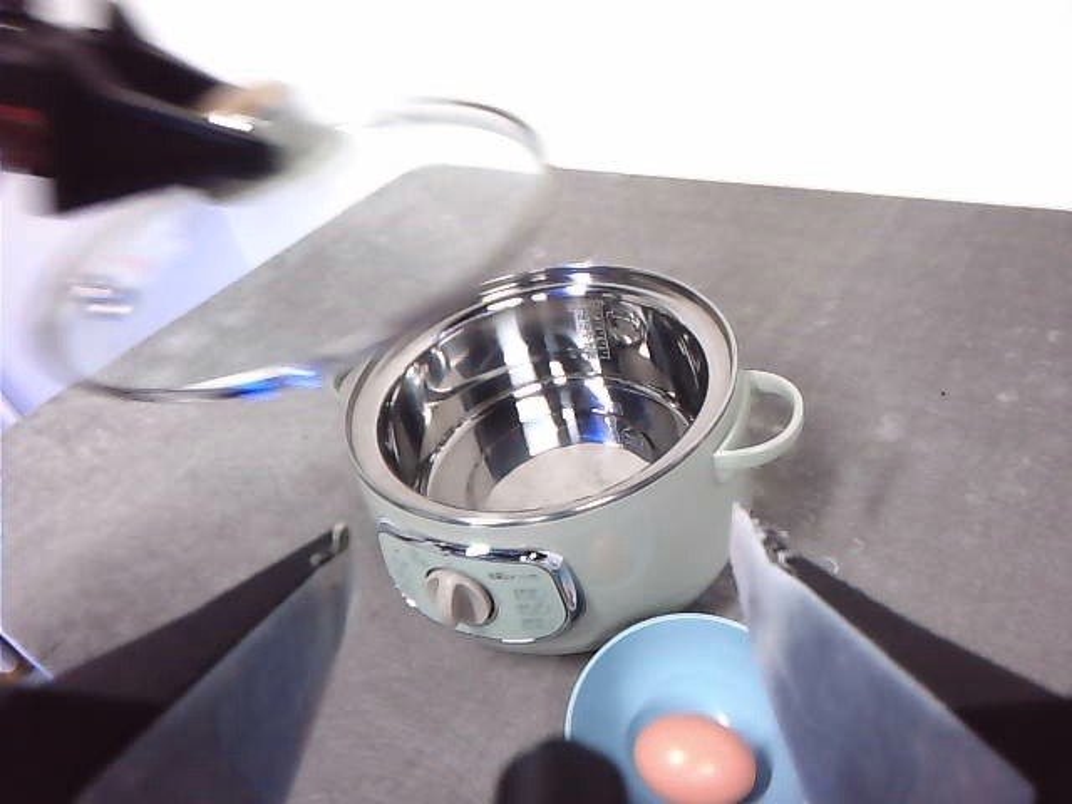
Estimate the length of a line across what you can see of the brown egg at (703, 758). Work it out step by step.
Physical size ≈ 5.7 cm
Edges: (633, 758), (754, 758)
Size in the image = 754 - 633 = 121 px
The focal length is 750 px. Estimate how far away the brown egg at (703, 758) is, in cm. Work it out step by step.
Depth = focal length · physical size / size in the image = 750 · 5.7 / 121 = 35.3 cm
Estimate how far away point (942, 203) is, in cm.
73.4
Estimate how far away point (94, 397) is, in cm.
76.5
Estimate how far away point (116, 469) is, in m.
0.668
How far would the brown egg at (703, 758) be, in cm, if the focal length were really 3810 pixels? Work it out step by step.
Depth = focal length · physical size / size in the image = 3810 · 5.7 / 121 = 179.5 cm
